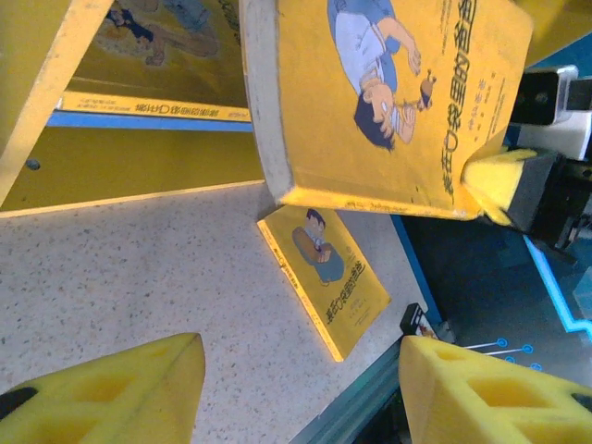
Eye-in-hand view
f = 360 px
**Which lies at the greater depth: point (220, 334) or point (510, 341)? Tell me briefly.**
Point (510, 341) is the more distant one.

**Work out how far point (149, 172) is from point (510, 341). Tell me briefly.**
Approximately 71.8 cm.

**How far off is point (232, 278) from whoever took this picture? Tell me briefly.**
Estimated at 39.4 cm.

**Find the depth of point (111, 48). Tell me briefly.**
Roughly 18.8 cm from the viewpoint.

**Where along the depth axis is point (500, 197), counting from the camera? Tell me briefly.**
24.6 cm.

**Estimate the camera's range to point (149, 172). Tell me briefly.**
Point (149, 172) sits about 35.3 cm away.

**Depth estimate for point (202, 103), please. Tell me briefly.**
The camera is 22.4 cm from point (202, 103).

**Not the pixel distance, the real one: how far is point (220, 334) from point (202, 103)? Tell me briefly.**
About 23.1 cm, straight-line.

